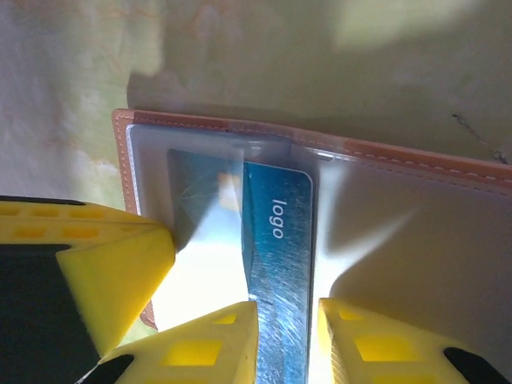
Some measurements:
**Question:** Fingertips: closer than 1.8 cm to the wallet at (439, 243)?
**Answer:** No.

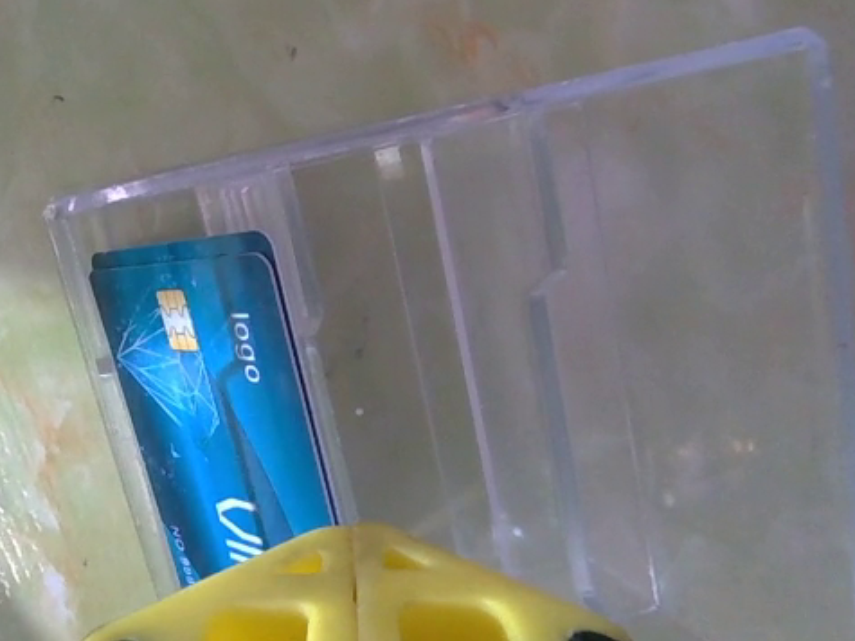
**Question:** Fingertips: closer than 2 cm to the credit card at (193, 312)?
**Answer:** No.

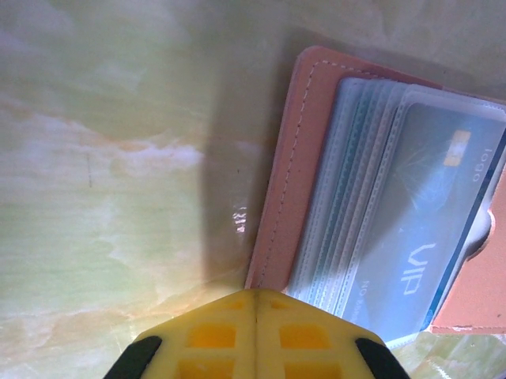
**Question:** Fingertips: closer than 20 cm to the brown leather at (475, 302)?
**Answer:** Yes.

